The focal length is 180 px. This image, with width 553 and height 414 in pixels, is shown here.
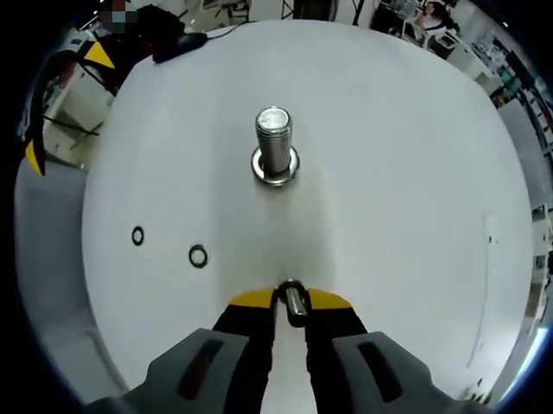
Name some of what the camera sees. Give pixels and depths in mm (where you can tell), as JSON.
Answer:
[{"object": "small bolt", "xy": [294, 304]}, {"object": "large upright bolt", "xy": [275, 151], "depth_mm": 98}]

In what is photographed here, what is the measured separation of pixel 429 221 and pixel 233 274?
7.26 inches

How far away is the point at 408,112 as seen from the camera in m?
0.16

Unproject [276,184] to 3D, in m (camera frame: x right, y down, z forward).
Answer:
(-0.005, -0.019, 0.130)

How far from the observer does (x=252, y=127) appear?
0.505 ft

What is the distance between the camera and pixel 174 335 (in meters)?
0.12

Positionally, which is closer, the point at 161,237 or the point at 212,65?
the point at 161,237

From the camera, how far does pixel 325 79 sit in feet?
0.55

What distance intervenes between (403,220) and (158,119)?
0.28 m

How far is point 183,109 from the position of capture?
0.16 metres

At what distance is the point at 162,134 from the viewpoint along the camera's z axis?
15.5cm

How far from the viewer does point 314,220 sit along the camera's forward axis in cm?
13.8

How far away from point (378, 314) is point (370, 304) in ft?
0.05

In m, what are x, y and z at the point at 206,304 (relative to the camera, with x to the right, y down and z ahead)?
(-0.061, 0.075, 0.125)

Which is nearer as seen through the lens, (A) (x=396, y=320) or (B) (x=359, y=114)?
(A) (x=396, y=320)

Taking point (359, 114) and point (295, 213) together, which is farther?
point (359, 114)

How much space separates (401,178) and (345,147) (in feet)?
0.20

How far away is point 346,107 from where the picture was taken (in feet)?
0.53
